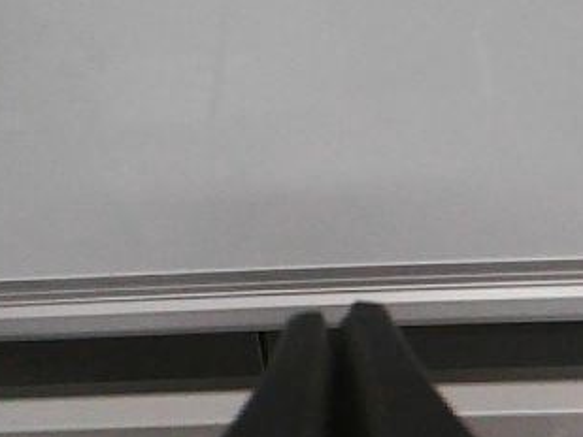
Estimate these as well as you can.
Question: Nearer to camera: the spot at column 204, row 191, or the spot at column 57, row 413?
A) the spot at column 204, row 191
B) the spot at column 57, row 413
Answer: A

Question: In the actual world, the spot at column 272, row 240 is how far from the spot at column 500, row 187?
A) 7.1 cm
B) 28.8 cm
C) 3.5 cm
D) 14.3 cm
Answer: A

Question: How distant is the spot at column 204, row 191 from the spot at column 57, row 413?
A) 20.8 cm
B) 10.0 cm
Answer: B

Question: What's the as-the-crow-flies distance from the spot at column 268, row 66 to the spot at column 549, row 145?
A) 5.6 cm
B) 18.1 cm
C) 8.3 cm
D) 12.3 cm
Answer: C

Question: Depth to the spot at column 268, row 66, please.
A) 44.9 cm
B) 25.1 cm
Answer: B

